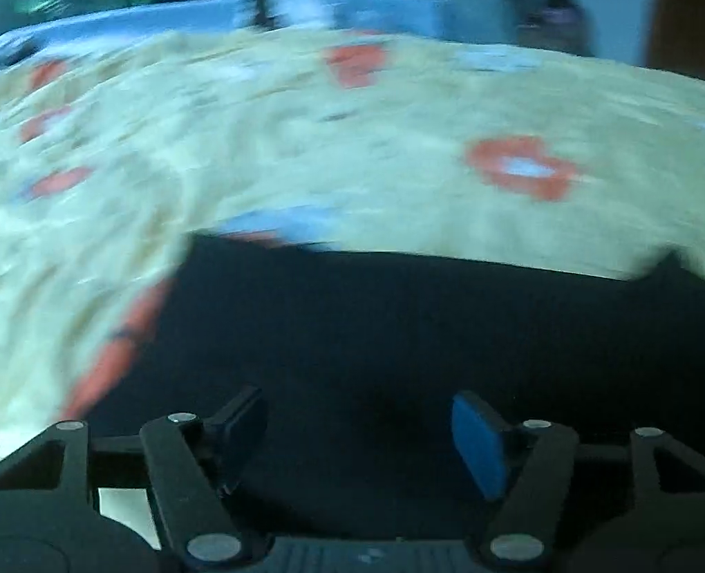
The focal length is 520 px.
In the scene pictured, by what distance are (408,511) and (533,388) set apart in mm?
86

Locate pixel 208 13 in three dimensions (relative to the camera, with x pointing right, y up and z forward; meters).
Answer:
(-0.315, 0.586, 0.967)

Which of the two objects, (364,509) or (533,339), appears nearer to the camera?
(364,509)

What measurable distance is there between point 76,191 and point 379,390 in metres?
0.34

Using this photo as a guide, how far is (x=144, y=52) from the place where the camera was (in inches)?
27.12

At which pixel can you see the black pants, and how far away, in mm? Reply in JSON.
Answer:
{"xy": [478, 339], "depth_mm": 253}

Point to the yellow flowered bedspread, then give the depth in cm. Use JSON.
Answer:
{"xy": [305, 146], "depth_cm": 44.8}

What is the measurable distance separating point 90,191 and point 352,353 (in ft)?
0.99

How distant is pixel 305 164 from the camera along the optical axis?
423mm

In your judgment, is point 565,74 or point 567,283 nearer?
point 567,283

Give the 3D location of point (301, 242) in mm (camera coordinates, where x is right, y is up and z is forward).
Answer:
(-34, 29, 340)

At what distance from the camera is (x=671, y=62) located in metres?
1.97

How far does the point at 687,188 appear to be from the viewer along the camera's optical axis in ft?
1.25

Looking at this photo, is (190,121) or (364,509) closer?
(364,509)

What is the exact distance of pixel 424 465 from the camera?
21.0 centimetres

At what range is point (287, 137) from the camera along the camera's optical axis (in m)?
0.46

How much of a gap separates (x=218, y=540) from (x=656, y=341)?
0.25m

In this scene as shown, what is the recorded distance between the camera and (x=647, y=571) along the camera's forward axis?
0.05m

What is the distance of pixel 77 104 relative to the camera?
1.874ft
